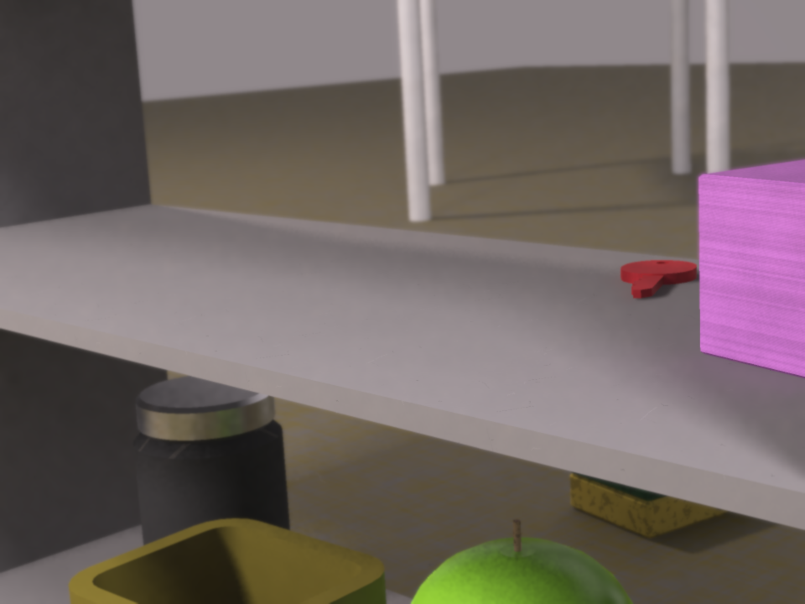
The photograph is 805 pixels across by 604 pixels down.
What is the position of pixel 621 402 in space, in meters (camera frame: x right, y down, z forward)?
(0.047, 0.022, 0.293)

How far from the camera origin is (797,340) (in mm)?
302

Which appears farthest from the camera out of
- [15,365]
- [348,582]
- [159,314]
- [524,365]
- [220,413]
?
[15,365]

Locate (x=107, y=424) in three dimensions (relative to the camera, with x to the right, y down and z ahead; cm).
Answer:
(-14.7, 6.1, 67.7)

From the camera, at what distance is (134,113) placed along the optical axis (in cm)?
66.8

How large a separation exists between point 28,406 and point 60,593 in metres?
0.090

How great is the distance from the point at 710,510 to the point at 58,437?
1.061 ft

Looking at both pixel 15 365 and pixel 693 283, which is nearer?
pixel 693 283

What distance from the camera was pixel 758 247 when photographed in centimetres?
30.7

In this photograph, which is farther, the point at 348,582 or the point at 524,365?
the point at 348,582

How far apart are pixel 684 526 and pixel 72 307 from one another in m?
0.358

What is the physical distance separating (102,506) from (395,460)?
0.188 m

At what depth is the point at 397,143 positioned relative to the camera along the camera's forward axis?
112.99 inches

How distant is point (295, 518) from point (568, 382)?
424 millimetres

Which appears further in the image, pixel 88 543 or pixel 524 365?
pixel 88 543

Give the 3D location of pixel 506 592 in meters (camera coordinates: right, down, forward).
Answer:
(0.032, 0.090, 0.422)

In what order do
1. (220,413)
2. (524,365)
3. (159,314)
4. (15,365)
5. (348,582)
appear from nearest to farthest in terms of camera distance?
(524,365), (159,314), (348,582), (220,413), (15,365)

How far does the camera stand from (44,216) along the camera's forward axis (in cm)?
64.0

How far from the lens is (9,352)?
63.5cm

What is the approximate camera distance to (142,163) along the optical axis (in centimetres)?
67.5

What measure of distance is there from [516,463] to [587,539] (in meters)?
0.123

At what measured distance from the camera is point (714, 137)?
66.61 inches

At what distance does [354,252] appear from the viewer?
0.504m
